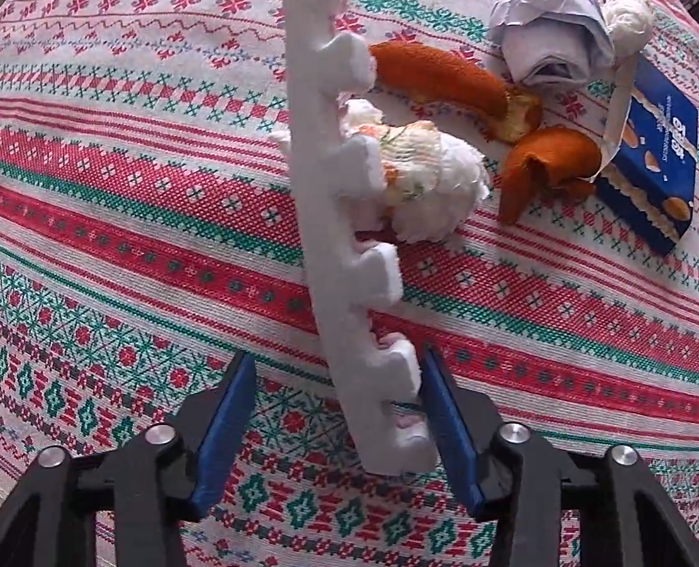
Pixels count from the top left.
distance from camera to point (219, 564)?
=> 11.3 centimetres
By how much does the camera's distance to the blue box at (654, 156) exceed its distance to the crumpled tissue wad at (426, 180)?
=> 2.9 centimetres
Which has the lower depth value, the long white notched foam strip at (338, 238) or the patterned tablecloth at (93, 199)?
=> The long white notched foam strip
How long would a straight line from the crumpled paper ball at (549, 31) to the long white notched foam strip at (338, 238) be?
=> 12.1 centimetres
From where this photo was taken, how far away is the crumpled paper ball at (549, 31)?
=> 11.4 centimetres
How far is the patterned tablecloth at (93, 199) away from the blue box at (654, 156)?
=> 24.4 centimetres
Please report the distance between the lens and point (477, 157).
=> 10.9 centimetres
Straight-line distance, the rolled tissue at (628, 17) to point (460, 86)?
=> 11.6 centimetres
